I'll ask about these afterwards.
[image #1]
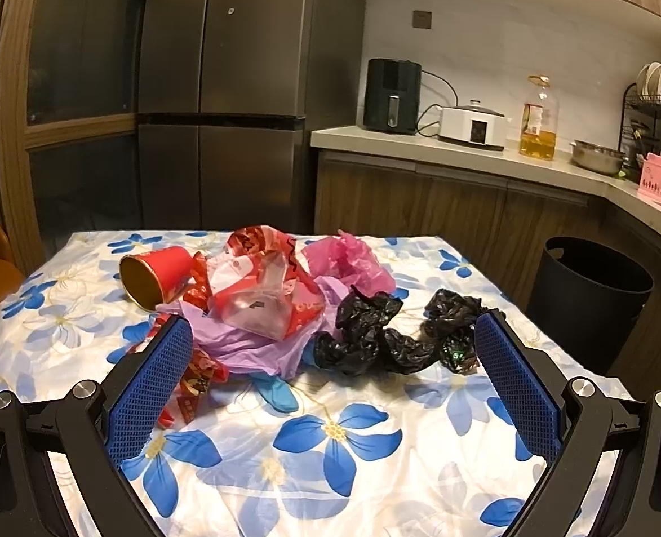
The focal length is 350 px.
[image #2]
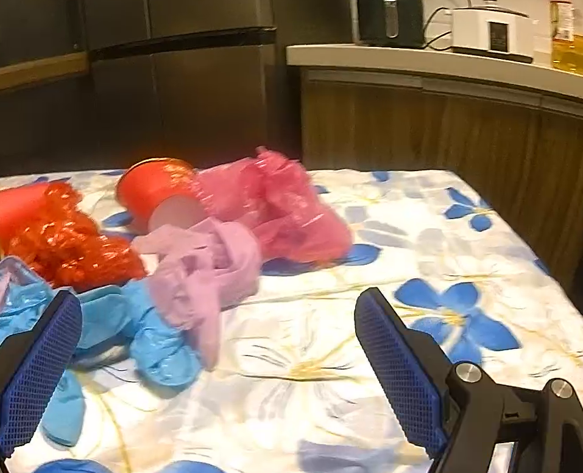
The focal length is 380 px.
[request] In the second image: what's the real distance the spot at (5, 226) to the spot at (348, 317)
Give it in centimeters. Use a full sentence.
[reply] distance from the spot at (5, 226) to the spot at (348, 317) is roughly 28.3 cm
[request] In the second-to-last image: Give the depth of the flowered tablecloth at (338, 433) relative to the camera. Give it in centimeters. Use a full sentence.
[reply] The distance between the lens and the flowered tablecloth at (338, 433) is 26.8 cm.
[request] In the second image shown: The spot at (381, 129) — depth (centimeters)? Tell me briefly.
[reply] The spot at (381, 129) sits 87.7 cm from the camera.
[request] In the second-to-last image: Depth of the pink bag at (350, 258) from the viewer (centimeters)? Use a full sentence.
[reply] The camera depth at the pink bag at (350, 258) is 43.8 cm.
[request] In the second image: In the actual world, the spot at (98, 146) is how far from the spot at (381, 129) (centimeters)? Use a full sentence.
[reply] Taking depth into account, the spot at (98, 146) and the spot at (381, 129) are 99.6 cm apart.
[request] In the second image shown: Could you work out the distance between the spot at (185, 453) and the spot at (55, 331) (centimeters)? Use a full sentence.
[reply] The spot at (55, 331) lies at a distance from the spot at (185, 453) of about 10.6 cm.
